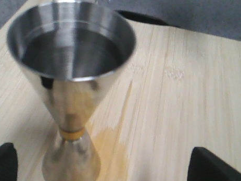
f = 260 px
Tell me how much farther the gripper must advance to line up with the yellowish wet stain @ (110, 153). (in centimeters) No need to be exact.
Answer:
7
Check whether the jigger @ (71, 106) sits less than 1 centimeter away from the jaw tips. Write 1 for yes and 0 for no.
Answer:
0
